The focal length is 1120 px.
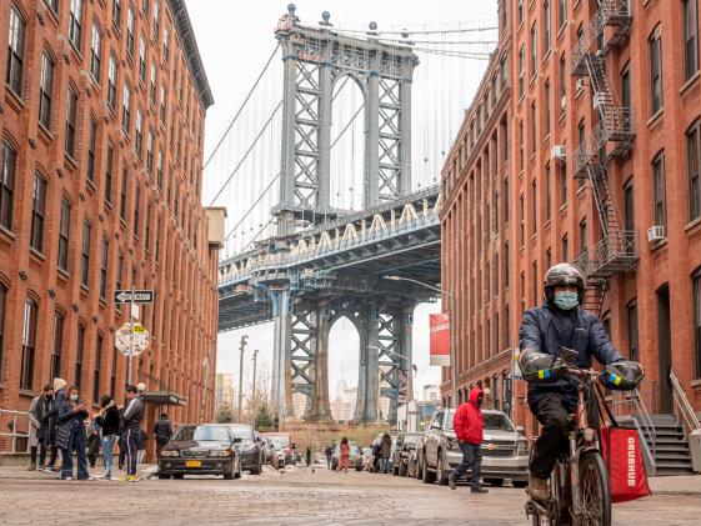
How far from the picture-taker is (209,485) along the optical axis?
1974cm

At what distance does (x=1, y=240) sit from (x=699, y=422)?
16302 mm

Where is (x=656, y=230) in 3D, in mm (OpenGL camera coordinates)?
(7690, 816, -28177)

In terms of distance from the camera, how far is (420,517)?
1050cm

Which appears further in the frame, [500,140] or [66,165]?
[500,140]

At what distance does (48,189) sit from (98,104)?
676 cm

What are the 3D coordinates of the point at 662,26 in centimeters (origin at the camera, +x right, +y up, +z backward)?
(785, 594, -2819)

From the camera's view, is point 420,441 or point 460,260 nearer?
point 420,441

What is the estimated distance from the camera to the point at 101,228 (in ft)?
119

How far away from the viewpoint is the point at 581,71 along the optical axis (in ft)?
113

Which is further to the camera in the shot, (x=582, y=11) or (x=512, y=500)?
(x=582, y=11)

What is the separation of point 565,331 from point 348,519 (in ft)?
11.8

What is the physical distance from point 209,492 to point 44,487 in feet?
7.67

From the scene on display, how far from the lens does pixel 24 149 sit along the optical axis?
26.9 metres

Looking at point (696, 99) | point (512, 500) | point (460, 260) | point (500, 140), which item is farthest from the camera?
point (460, 260)

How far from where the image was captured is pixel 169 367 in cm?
5444

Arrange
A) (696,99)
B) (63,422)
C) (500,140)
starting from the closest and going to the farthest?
(63,422) → (696,99) → (500,140)

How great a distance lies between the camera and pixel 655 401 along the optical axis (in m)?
28.5

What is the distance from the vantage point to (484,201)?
190 feet

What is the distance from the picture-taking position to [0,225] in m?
25.5

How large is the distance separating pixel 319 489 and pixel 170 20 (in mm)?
40826

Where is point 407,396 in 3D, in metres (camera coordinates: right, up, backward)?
(3.92, -9.13, -76.42)

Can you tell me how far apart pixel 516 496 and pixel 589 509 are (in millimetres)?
11315
